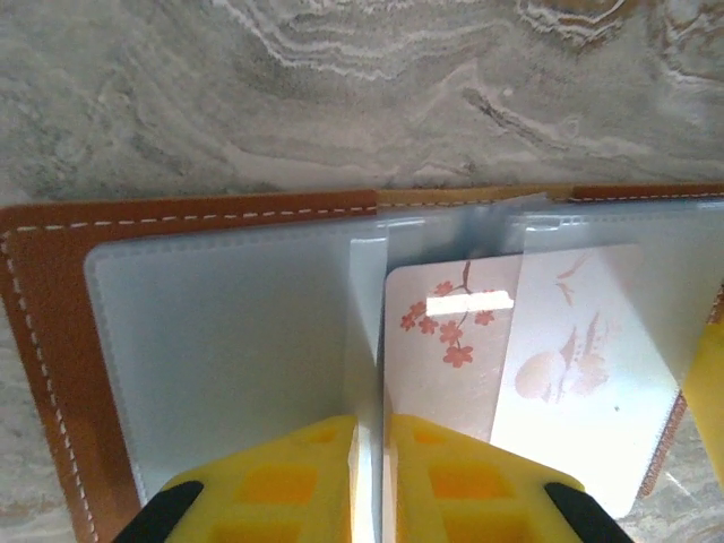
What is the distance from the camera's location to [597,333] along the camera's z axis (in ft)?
0.328

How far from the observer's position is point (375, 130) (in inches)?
3.06

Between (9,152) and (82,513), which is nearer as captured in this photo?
(9,152)

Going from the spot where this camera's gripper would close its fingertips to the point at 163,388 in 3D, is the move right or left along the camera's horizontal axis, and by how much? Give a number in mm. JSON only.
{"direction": "left", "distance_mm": 39}

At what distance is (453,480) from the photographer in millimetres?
71

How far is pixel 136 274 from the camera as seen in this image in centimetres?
7.2

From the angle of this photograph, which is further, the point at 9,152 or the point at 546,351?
the point at 546,351

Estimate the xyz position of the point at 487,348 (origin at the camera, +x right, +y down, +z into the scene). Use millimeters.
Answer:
(25, 16, 92)

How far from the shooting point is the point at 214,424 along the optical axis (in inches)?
3.41

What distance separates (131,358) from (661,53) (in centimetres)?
11.7

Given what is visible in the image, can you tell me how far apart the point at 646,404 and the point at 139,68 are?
13.7 cm

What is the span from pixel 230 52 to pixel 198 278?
0.119 ft

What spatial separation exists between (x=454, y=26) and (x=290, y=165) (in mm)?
36

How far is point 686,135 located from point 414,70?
67mm

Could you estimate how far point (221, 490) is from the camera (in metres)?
0.061

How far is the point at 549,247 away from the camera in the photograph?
0.086 m

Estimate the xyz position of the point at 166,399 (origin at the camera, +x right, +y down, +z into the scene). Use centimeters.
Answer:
(-3.7, 2.4, 8.2)

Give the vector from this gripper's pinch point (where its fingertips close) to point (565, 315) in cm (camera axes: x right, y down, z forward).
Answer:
(4.1, -2.6, 0.2)

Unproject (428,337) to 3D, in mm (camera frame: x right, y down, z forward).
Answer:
(12, 13, 87)

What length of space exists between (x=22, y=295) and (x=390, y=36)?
7.2 cm

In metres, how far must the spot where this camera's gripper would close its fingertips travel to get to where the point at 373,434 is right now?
0.003

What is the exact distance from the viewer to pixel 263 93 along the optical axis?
0.070m

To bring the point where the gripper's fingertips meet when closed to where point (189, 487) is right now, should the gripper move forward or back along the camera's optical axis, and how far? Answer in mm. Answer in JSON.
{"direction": "back", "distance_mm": 31}

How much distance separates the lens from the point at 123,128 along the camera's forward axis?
0.218ft
